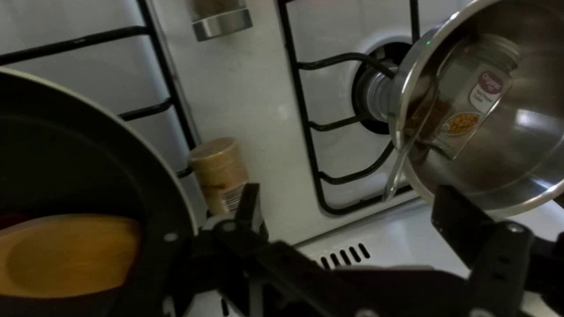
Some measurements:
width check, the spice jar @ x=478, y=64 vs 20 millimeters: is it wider yes
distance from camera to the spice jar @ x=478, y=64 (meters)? ~0.269 meters
